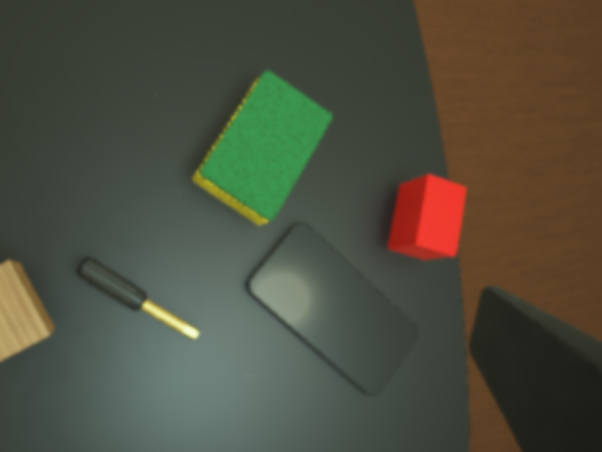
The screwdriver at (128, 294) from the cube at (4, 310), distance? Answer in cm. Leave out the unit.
8.7
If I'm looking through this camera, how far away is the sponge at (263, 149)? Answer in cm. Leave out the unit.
40.4
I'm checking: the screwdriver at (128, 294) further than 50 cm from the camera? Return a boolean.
False
